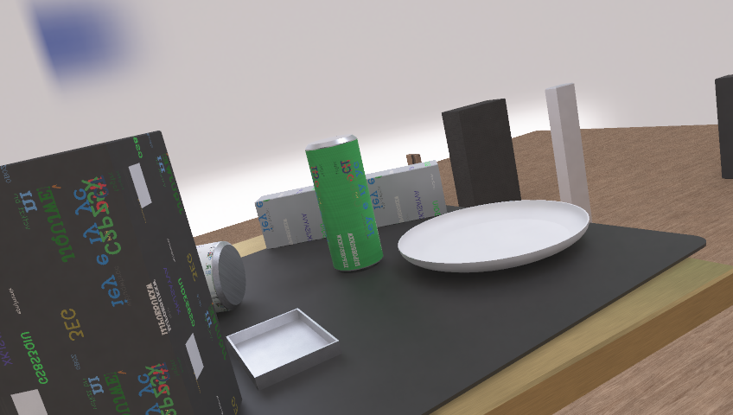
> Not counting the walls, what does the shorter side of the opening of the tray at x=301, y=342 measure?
2 inches
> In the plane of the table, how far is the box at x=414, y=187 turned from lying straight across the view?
3°
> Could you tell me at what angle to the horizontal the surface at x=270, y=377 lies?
90°
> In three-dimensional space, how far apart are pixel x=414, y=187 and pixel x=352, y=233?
7 inches
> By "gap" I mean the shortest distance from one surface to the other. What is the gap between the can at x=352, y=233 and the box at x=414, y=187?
4 inches
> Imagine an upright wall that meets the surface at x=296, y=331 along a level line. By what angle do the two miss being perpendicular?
0°
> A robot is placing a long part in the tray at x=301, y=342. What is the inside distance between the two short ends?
3 inches
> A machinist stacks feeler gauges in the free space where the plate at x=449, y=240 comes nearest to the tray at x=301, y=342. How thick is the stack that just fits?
4 inches
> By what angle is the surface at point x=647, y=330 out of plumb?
0°
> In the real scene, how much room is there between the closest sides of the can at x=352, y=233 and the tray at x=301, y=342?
4 inches
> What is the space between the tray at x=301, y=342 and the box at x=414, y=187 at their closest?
10 inches
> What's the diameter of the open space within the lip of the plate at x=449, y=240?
7 inches
